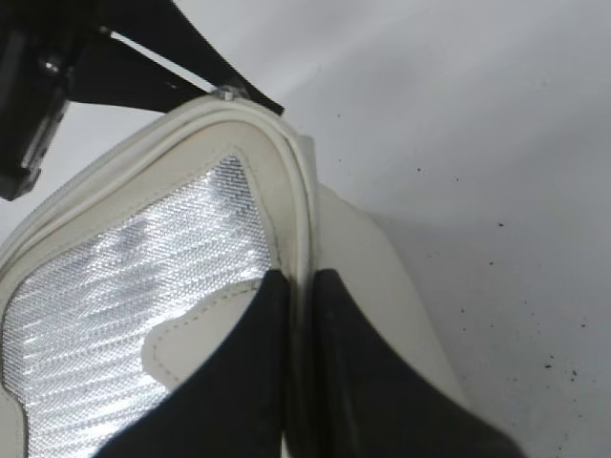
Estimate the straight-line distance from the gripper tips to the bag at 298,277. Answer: Approx. 12 mm
